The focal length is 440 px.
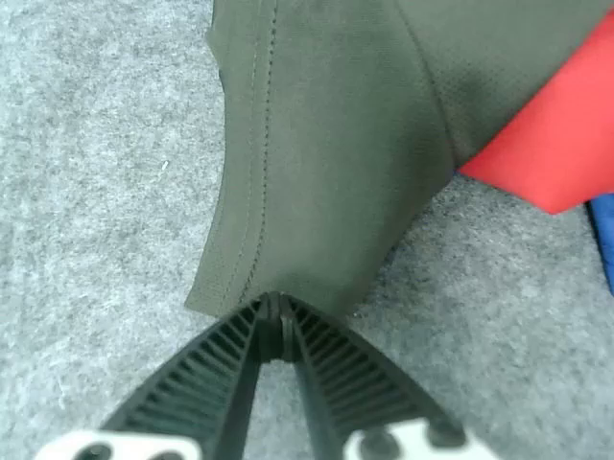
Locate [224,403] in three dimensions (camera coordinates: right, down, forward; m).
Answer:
(-0.014, 0.035, 0.087)

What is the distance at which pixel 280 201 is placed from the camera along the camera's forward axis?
6.39 inches

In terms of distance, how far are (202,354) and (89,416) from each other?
3.58 inches

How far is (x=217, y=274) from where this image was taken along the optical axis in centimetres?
17.1

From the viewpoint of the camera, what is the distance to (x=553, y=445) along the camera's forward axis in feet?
0.55

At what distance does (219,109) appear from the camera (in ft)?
0.60

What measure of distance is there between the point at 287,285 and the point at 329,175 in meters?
0.04

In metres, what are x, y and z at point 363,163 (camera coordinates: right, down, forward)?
(0.023, -0.022, 0.152)

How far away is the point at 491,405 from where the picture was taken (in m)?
0.17

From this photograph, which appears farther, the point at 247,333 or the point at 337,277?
the point at 337,277

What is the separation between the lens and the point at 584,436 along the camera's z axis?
0.17m

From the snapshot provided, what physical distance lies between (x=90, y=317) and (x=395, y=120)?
0.435 feet

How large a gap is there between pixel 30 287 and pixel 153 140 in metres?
0.07

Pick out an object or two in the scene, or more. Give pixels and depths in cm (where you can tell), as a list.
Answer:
- olive shirt (336, 144): 15.2 cm
- red shirt (556, 135)

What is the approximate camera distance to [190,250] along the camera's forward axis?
0.17 metres

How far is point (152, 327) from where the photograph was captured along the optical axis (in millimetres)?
166

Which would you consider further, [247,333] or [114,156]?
[114,156]
